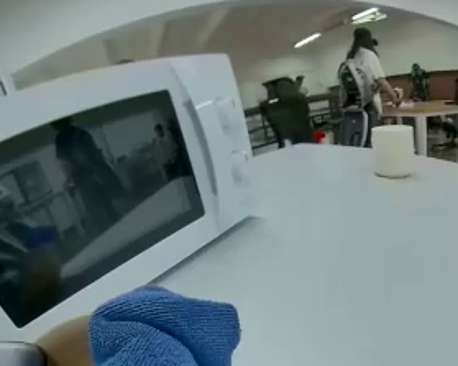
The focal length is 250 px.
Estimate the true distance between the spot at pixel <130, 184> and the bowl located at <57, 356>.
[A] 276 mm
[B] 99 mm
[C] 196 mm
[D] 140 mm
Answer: [C] 196 mm
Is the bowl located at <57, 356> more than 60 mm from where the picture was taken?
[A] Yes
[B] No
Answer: [A] Yes
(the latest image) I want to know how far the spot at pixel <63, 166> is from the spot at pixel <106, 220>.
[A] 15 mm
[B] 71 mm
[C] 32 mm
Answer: [B] 71 mm
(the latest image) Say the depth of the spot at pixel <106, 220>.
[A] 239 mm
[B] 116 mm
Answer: [A] 239 mm
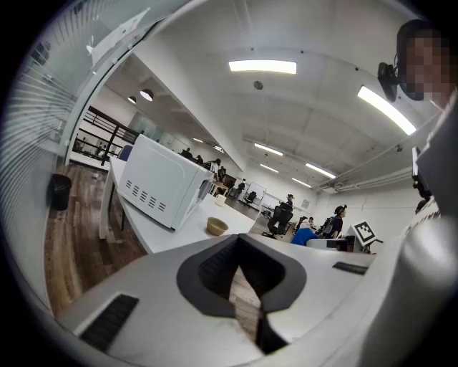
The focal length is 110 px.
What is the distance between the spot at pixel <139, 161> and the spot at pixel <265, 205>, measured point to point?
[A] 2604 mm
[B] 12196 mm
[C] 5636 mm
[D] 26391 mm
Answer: [C] 5636 mm
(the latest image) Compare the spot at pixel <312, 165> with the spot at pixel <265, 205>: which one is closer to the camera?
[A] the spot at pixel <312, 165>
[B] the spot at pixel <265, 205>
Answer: [A] the spot at pixel <312, 165>
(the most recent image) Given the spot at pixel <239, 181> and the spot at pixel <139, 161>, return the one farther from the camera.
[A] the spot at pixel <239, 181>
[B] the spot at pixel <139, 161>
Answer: [A] the spot at pixel <239, 181>
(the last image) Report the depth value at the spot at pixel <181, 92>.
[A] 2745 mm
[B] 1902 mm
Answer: [B] 1902 mm
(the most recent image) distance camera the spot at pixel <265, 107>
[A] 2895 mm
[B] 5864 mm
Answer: [A] 2895 mm
